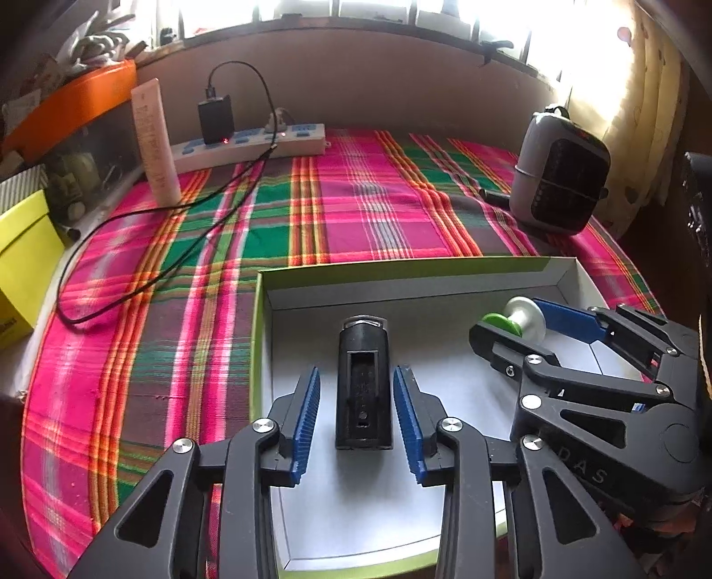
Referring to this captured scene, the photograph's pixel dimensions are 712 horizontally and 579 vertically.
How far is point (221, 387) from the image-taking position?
0.133 meters

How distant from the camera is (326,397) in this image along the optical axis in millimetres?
134

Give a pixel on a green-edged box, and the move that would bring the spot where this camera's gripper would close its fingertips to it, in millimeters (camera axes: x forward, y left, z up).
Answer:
(401, 266), offset (23, -26, 55)

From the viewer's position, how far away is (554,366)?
0.084 metres

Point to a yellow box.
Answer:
(22, 263)

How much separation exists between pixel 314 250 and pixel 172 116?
1.439ft

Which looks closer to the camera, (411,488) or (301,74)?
(411,488)

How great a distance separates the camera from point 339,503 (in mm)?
102

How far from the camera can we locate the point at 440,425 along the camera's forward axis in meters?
0.076

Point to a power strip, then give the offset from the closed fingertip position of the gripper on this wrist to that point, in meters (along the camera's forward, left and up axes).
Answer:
(249, 143), offset (0.160, 0.136, 0.239)

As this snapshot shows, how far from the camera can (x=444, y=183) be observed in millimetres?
293

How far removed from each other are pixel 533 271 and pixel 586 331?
73mm

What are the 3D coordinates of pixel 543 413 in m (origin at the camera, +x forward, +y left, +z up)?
(0.064, -0.057, -0.034)

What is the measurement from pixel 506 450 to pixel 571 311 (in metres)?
0.108

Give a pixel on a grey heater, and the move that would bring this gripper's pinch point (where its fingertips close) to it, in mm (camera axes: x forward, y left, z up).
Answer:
(556, 178), offset (68, -200, 158)

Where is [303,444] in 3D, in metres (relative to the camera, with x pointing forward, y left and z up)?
(0.079, 0.017, -0.046)

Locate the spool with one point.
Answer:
(516,319)

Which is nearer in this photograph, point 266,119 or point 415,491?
point 415,491

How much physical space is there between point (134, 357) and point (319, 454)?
13.5cm

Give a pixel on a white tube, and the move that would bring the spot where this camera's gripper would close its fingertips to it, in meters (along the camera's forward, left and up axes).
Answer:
(154, 143), offset (0.051, 0.199, 0.192)

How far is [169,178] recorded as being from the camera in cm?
21.9

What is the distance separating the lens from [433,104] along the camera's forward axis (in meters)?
0.412

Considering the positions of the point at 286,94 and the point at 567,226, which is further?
the point at 286,94
